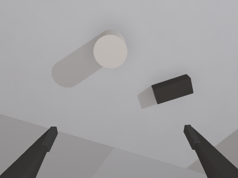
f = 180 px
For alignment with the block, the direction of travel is right.
